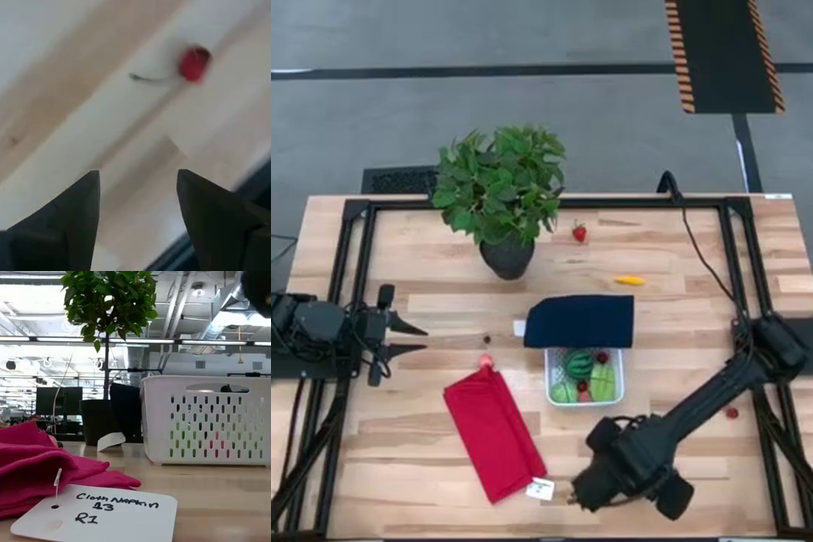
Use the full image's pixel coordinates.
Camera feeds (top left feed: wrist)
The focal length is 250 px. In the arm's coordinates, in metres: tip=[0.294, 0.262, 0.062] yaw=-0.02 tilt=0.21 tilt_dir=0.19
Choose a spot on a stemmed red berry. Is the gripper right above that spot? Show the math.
Stemmed red berry: at (194, 64)
Spot straight below the gripper: (110, 132)
Offset right in the picture ≈ 0.053 m
Offset up in the picture ≈ 0.047 m
Picture right, in the arm's axes = (cos(yaw), sin(yaw)) = (cos(-0.02), sin(-0.02)) = (1.000, -0.020)
Picture up, in the arm's axes = (-sin(yaw), cos(yaw)) = (0.020, 1.000)
Move = offset right × picture right + offset up × picture up = 0.053 × (1.000, -0.020) + 0.047 × (0.020, 1.000) = (0.054, 0.046) m
Target = tip + move = (0.294, 0.262) + (0.054, 0.046) = (0.348, 0.308) m
Distance to move = √(0.054² + 0.046²) = 0.071 m
Lined up (within 0.02 m)? 0.071 ≥ 0.02, so no
